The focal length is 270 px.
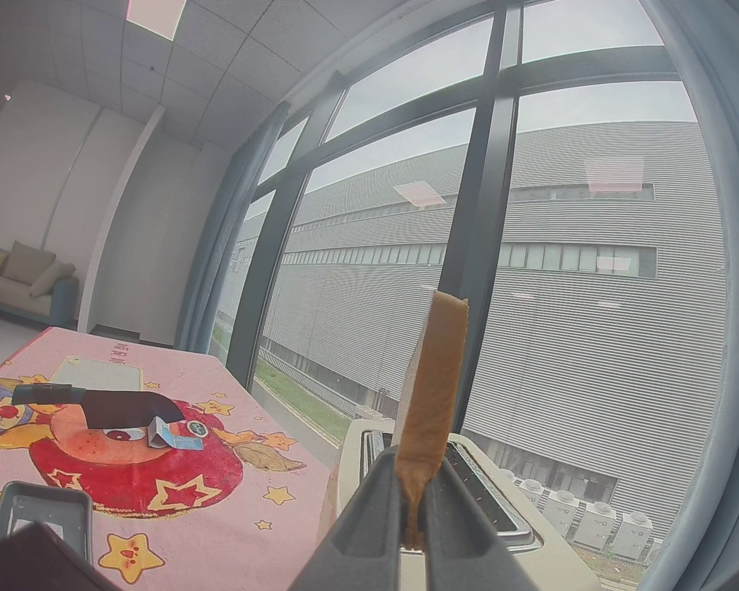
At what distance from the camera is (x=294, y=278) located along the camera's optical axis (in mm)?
1559

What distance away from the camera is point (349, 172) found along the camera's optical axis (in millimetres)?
1454

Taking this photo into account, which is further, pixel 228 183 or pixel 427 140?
pixel 228 183

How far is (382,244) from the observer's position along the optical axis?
1070 mm

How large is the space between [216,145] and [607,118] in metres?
4.287

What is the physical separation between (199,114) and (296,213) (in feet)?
7.860

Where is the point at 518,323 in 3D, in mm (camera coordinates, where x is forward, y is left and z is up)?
(594, -359, -65)

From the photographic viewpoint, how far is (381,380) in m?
0.897

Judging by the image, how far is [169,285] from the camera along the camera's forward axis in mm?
3146

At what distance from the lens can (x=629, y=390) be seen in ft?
1.231

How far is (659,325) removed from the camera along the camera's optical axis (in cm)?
35.8

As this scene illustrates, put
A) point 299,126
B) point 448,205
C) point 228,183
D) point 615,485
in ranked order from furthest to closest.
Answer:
1. point 228,183
2. point 299,126
3. point 448,205
4. point 615,485

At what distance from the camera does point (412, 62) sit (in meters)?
1.421

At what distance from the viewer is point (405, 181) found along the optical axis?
42.67 inches

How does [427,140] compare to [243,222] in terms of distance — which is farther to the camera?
[243,222]

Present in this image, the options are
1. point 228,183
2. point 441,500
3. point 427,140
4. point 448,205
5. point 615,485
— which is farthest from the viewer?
point 228,183

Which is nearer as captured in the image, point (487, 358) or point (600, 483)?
point (600, 483)

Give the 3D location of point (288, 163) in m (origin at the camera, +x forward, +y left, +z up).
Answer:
(1.845, 0.595, 0.937)

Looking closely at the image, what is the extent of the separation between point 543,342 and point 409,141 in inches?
41.60

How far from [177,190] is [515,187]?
3.985 metres

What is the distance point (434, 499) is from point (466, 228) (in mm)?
666

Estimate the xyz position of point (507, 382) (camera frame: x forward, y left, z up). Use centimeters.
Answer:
(57.6, -32.7, -20.8)

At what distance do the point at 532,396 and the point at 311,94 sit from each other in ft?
9.624
